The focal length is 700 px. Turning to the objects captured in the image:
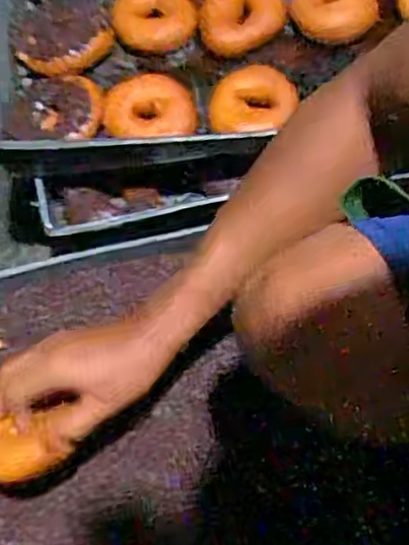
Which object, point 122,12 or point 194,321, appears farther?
point 122,12

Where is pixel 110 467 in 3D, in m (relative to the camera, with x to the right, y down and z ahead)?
(-0.082, 0.171, 0.639)

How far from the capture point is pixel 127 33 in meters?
0.771

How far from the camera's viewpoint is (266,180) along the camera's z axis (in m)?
0.505

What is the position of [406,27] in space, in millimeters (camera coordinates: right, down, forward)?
(132, -160, 440)

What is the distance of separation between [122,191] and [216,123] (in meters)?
0.131

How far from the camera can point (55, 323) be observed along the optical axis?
717mm

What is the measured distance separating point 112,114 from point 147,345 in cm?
27.3

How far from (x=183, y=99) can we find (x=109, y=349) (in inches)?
11.97

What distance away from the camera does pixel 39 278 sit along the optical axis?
0.708m

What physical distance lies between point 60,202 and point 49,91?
11.8 cm

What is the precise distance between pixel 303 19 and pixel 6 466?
1.734 feet

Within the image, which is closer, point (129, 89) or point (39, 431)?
point (39, 431)

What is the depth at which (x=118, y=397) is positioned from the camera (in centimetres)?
54.4

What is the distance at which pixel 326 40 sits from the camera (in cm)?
74.2

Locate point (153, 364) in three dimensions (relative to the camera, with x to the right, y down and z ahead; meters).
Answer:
(-0.038, 0.070, 0.545)

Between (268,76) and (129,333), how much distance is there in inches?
13.31

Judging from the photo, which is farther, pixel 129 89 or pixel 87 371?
pixel 129 89

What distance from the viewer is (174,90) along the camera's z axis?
0.730 m

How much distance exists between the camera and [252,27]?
0.743 m

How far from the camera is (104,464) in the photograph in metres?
0.641
